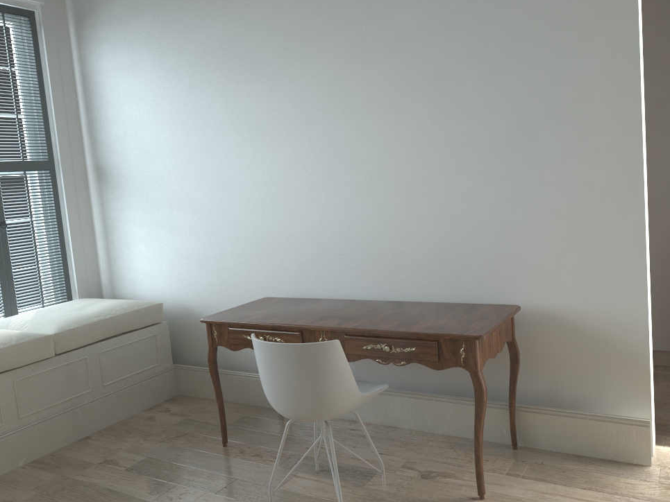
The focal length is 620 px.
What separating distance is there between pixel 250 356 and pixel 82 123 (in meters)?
2.03

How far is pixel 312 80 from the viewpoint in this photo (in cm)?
324

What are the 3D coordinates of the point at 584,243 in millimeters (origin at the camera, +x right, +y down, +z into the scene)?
(1070, -34, 2647)

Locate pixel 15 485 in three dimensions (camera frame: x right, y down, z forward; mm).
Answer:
(-1491, 1094, 2877)

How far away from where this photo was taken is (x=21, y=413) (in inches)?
122

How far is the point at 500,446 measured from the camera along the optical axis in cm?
284

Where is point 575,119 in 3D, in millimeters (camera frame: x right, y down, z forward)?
(1013, -555, 2597)

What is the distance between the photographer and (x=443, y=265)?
300 centimetres

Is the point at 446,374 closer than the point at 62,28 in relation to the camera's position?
Yes

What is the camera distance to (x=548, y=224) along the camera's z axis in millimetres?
2714

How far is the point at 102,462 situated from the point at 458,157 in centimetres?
228

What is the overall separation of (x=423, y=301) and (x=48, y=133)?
9.00ft

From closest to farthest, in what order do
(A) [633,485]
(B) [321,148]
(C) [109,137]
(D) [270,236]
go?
1. (A) [633,485]
2. (B) [321,148]
3. (D) [270,236]
4. (C) [109,137]

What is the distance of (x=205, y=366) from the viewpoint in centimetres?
395

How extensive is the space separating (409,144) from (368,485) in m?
1.57

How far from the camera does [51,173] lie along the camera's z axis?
13.3ft

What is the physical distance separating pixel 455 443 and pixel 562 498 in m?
0.63

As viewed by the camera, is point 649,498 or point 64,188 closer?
point 649,498

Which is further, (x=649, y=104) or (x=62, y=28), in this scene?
(x=62, y=28)

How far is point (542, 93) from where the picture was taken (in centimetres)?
265

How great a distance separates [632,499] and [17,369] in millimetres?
2823

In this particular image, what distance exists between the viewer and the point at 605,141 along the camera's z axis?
8.36 ft

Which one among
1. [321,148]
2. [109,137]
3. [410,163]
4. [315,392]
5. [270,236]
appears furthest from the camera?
[109,137]
